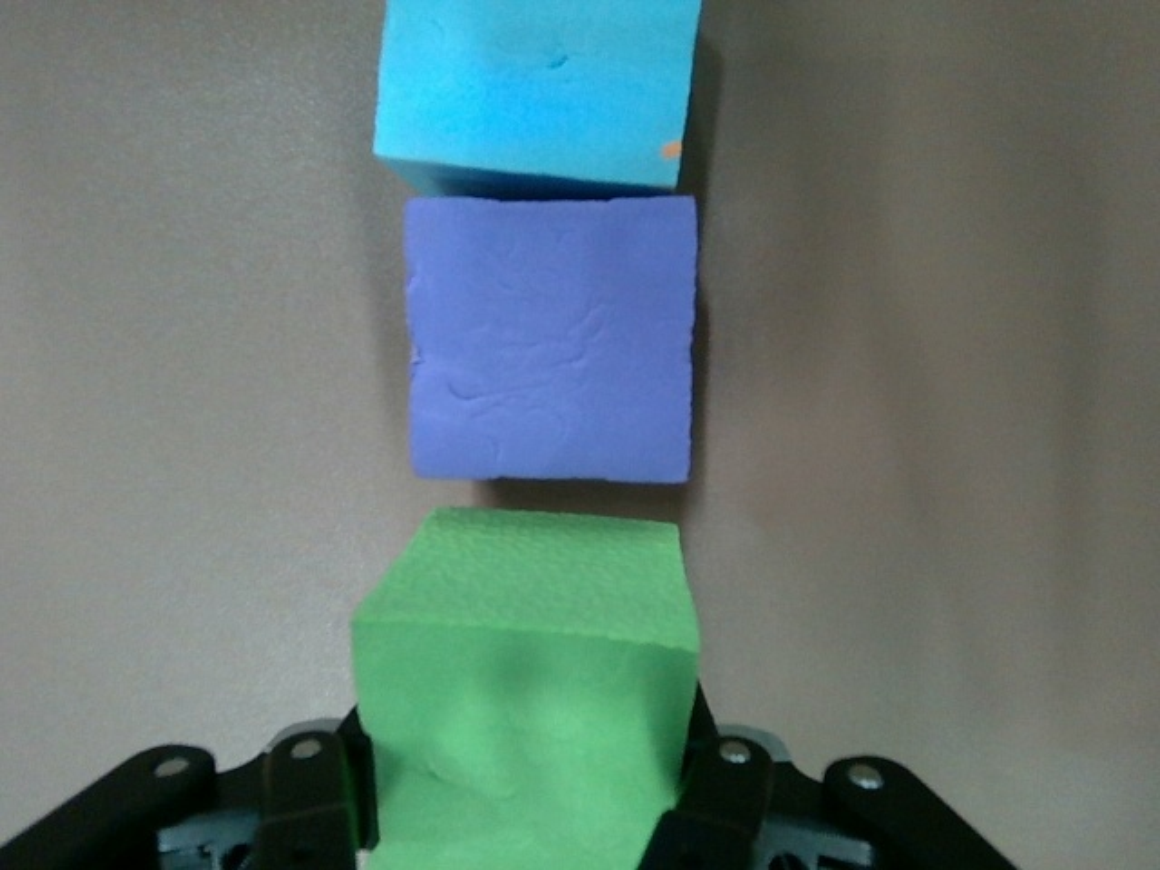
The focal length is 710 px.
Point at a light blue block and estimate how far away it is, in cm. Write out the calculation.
Location: (510, 98)
Opposite edges: (379, 98), (687, 98)
Apparent size = 687 − 379 = 308 px
Physical size ≈ 6.1 cm
Depth = focal length × physical size ÷ apparent size = 710 × 6.1 ÷ 308 = 14.1 cm
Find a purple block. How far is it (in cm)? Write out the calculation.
Location: (550, 309)
Opposite edges: (412, 338), (691, 338)
Apparent size = 691 − 412 = 279 px
Physical size ≈ 5.8 cm
Depth = focal length × physical size ÷ apparent size = 710 × 5.8 ÷ 279 = 14.8 cm
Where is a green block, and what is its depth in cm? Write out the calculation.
Location: (526, 642)
Opposite edges: (357, 688), (695, 688)
Apparent size = 695 − 357 = 338 px
Physical size ≈ 5.7 cm
Depth = focal length × physical size ÷ apparent size = 710 × 5.7 ÷ 338 = 12.0 cm
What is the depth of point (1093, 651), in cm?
24.1
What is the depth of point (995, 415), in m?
0.223
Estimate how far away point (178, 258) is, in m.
0.190
